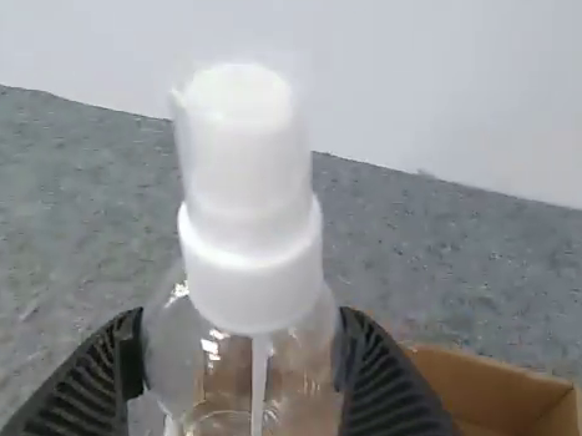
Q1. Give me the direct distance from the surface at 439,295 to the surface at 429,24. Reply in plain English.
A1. I get 205mm.

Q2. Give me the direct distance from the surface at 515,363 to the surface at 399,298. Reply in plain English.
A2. I get 84mm.

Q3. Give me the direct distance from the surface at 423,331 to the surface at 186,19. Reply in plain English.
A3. I get 323mm.

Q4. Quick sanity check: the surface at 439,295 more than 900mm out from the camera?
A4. no

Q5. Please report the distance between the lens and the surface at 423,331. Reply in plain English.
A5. I'd estimate 391mm.

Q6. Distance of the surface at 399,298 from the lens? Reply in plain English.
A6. Maybe 410mm.

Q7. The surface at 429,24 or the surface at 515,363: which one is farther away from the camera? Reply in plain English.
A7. The surface at 429,24 is further away.

